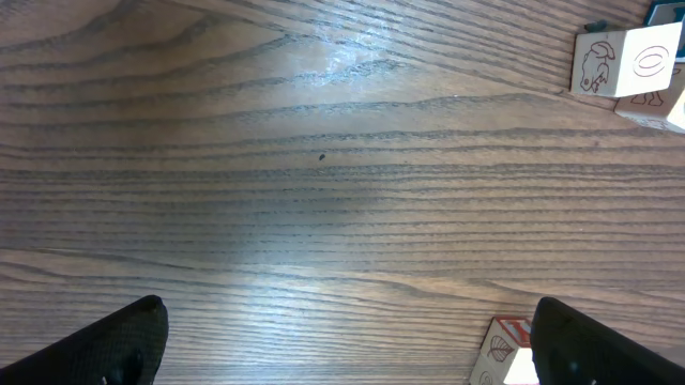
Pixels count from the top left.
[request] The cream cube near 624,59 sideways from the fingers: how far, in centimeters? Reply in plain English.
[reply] Measured sideways from the fingers, the position of the cream cube near 624,59 is 13 centimeters to the right.
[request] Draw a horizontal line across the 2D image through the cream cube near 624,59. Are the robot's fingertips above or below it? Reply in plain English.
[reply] The robot's fingertips appear below the cream cube near 624,59 in the 2D image.
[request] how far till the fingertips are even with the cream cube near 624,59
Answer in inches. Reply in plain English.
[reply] Counting only the direction the gripper points, the cream cube near 624,59 is ahead of the jaw tips by 4 inches.
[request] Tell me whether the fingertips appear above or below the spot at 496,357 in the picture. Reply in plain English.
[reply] In the picture, the fingertips are above the spot at 496,357.
